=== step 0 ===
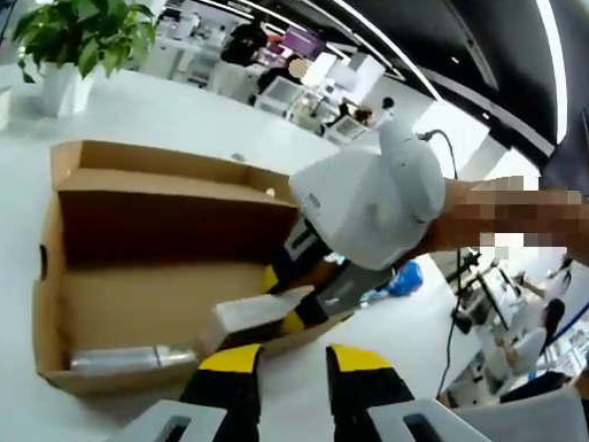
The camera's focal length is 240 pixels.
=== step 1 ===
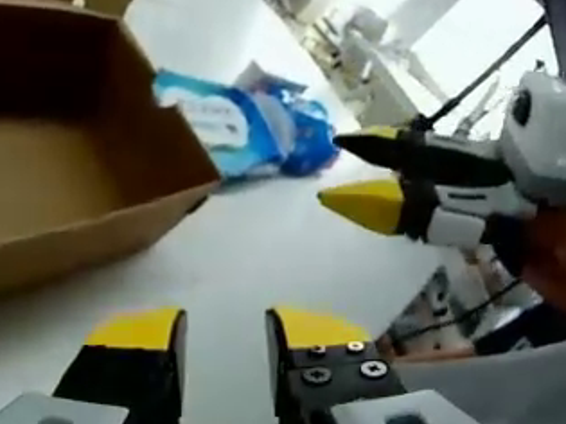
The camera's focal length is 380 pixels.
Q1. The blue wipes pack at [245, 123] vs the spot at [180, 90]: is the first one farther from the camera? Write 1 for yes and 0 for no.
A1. 1

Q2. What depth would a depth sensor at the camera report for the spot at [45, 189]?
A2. About 0.222 meters from the camera.

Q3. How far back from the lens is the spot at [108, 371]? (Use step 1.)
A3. Close to 0.076 meters.

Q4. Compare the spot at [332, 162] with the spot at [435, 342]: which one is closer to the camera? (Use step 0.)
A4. The spot at [332, 162] is closer to the camera.

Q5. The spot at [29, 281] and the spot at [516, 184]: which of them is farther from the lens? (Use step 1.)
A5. Farther: the spot at [516, 184]

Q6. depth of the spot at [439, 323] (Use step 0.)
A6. Its depth is about 0.476 meters.

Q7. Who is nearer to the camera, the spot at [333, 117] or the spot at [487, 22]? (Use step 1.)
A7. The spot at [333, 117], I think.

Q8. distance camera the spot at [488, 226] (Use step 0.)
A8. Close to 0.133 meters.

